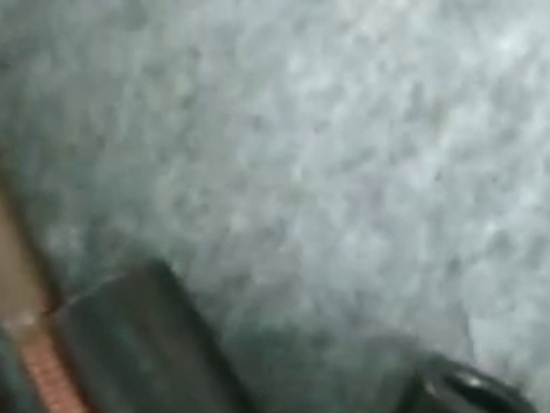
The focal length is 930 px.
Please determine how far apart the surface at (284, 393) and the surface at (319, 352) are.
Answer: 0.7cm.
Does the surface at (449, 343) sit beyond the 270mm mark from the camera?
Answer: No.
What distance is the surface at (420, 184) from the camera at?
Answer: 10.7cm.
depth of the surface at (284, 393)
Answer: 11.5cm.
